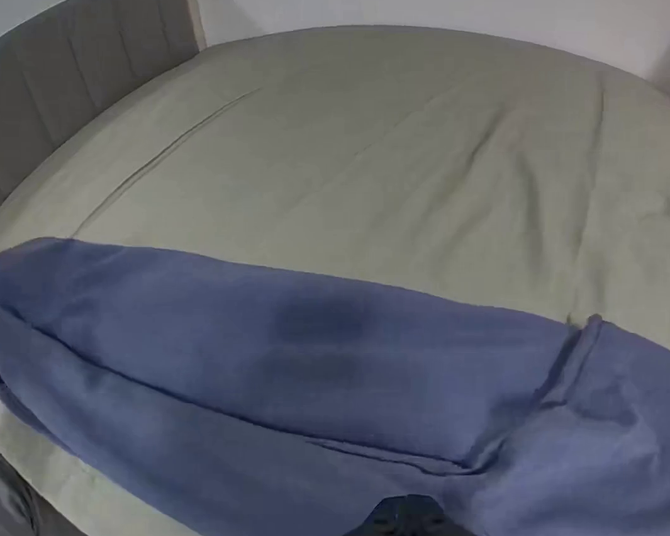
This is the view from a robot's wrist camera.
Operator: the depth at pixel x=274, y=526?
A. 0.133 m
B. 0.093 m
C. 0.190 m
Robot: A.
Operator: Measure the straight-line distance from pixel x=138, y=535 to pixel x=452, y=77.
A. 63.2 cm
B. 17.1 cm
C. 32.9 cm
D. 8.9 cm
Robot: A.
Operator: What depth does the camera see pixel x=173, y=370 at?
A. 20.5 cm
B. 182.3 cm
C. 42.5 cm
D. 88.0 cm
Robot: A.
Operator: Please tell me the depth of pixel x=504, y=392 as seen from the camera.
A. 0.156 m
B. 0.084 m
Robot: A.
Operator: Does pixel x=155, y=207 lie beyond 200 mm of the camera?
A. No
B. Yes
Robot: B.
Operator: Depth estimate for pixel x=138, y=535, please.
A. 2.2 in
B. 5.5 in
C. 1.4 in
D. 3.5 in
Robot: B.
